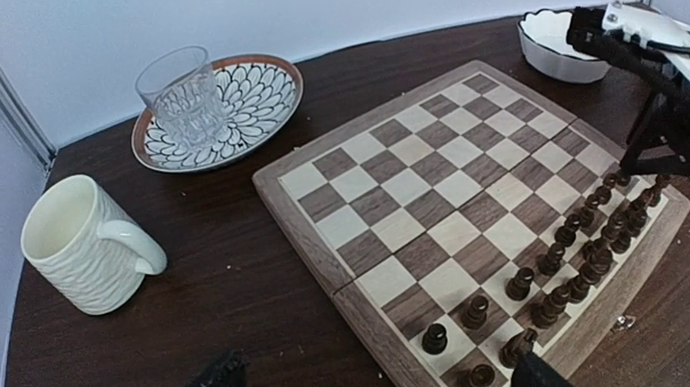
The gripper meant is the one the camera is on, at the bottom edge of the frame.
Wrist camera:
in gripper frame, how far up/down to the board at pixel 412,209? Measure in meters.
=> Down 0.057 meters
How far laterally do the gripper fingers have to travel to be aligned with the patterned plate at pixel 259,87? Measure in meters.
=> Left 0.148 meters
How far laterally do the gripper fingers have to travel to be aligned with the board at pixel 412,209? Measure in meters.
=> Right 0.025 meters
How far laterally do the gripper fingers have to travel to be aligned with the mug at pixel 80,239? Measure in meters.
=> Left 0.223 meters
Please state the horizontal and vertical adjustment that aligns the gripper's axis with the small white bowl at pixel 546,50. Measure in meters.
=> Right 0.196 meters, up 0.053 meters
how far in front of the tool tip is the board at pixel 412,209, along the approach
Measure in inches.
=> 7.6 inches
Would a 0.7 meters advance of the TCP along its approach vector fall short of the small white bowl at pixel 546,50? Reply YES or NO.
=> NO
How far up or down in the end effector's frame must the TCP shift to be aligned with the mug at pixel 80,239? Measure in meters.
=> Down 0.050 meters
